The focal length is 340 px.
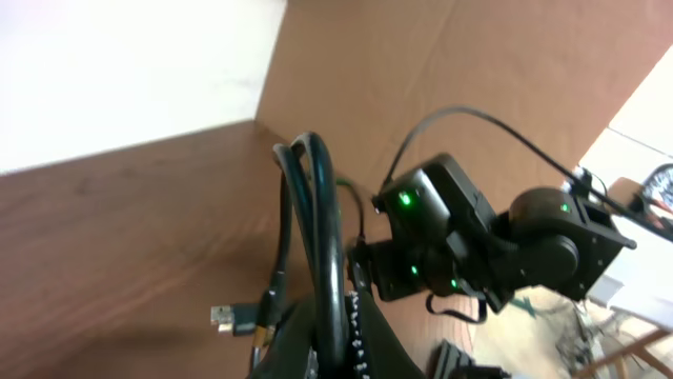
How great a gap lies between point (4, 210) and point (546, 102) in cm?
100.7

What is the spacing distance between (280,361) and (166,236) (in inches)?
23.40

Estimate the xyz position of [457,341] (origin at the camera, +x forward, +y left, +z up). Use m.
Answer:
(0.630, -0.221, -0.281)

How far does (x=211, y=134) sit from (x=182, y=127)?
0.278 ft

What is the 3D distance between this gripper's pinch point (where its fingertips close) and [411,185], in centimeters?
19.9

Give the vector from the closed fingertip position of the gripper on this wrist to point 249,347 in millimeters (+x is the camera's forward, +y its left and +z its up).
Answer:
(382, 125, -188)

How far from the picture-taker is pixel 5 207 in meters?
0.512

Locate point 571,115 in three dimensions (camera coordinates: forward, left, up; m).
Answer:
(0.728, -0.501, 0.160)

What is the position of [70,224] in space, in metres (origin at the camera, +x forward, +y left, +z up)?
(0.530, 0.420, -0.055)

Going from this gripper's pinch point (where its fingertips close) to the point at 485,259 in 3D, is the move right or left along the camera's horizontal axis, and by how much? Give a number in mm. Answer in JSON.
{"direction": "right", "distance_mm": 120}

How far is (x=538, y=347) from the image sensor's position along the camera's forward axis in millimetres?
2047

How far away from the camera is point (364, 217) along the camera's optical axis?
0.858 m

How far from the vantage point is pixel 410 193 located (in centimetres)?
28.2

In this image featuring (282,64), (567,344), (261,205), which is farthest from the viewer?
(567,344)

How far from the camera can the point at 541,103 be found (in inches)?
29.29

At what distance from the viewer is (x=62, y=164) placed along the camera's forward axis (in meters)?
0.624

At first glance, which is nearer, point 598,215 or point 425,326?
point 598,215

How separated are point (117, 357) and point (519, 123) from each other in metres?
0.847

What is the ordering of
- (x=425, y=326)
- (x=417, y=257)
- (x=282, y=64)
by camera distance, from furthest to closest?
(x=282, y=64) > (x=425, y=326) > (x=417, y=257)

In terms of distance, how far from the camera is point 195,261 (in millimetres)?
559

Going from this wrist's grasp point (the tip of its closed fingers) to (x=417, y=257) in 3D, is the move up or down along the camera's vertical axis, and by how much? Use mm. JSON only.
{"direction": "down", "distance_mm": 32}

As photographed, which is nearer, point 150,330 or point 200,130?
point 150,330

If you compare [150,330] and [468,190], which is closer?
[468,190]

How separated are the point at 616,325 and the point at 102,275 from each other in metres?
2.913

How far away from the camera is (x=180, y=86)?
775 mm

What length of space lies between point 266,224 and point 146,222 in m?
0.217

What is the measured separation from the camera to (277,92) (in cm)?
101.5
